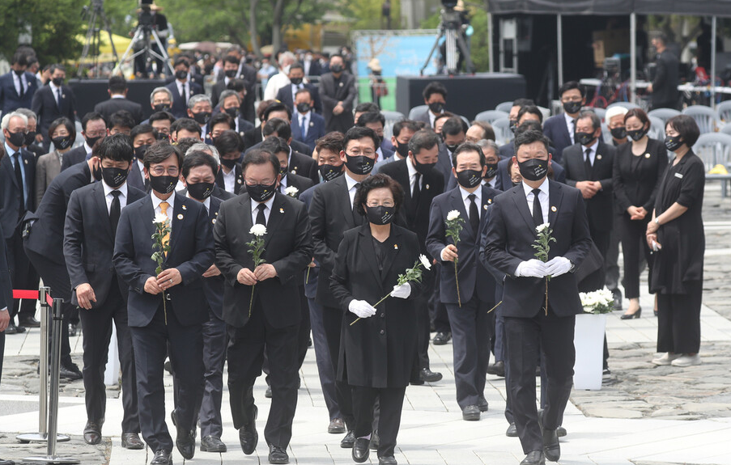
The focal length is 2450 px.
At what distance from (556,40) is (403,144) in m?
44.5

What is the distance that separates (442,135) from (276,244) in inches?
317

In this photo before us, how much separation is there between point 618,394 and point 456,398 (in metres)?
2.08

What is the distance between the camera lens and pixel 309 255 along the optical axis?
16.2 meters

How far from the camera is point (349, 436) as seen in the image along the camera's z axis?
16.9m

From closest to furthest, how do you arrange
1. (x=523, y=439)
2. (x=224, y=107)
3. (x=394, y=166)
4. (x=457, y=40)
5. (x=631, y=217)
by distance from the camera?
1. (x=523, y=439)
2. (x=394, y=166)
3. (x=631, y=217)
4. (x=224, y=107)
5. (x=457, y=40)

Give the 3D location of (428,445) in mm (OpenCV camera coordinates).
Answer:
(438, 1482, 16998)

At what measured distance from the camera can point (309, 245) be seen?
643 inches

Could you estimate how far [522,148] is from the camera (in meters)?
16.1

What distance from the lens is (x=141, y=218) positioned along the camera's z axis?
52.1ft

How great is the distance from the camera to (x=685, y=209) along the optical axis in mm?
21904

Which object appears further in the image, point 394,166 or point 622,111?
point 622,111

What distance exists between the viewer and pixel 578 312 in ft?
52.0

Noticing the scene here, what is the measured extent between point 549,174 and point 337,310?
2918 mm

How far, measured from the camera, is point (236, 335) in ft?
52.3

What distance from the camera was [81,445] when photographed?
17.0 m

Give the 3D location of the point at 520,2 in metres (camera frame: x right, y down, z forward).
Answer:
(3.65, -5.43, 57.91)

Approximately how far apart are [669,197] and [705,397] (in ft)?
9.41

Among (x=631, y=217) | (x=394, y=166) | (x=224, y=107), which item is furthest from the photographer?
(x=224, y=107)

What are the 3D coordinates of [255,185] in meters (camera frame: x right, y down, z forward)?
(-0.72, -0.31, 16.00)

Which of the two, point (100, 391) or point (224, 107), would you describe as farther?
point (224, 107)

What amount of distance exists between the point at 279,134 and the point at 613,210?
3.95 m

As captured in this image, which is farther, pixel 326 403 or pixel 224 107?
pixel 224 107
